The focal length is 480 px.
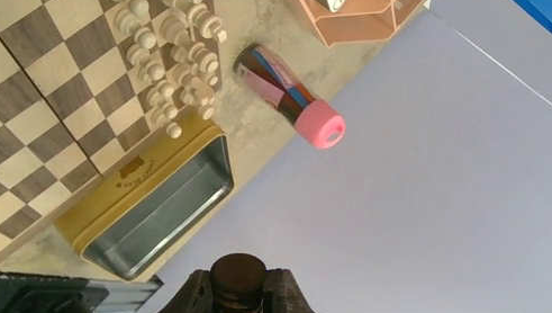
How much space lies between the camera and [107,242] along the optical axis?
58.1cm

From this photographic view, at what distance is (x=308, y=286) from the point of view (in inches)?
32.98

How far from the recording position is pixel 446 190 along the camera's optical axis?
0.855 m

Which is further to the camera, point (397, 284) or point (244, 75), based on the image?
point (397, 284)

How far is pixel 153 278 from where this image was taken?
861mm

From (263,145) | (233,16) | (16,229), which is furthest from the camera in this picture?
(263,145)

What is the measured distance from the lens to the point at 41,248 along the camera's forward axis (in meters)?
0.487

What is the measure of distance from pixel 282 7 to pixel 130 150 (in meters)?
0.217

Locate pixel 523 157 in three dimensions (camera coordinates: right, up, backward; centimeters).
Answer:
(43.8, -0.2, -85.7)

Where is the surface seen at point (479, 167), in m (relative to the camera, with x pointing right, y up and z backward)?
(0.362, -0.020, -0.860)

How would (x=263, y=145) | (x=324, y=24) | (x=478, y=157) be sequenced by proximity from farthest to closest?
(x=478, y=157) → (x=263, y=145) → (x=324, y=24)

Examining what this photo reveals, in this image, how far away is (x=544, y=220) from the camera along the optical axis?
2.697 feet

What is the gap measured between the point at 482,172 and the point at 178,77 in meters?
0.646

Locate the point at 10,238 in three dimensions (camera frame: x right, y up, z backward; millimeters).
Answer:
(-217, -67, -387)

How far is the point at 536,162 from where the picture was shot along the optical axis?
2.795 feet

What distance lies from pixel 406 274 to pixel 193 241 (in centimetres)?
38.5

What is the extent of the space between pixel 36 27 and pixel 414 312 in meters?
0.731

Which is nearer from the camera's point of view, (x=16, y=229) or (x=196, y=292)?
(x=196, y=292)

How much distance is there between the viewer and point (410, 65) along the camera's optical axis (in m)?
0.929

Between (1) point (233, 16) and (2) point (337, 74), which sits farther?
(2) point (337, 74)

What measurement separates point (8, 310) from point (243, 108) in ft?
1.167

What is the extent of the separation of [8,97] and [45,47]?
0.038 metres

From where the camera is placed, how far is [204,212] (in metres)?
0.624
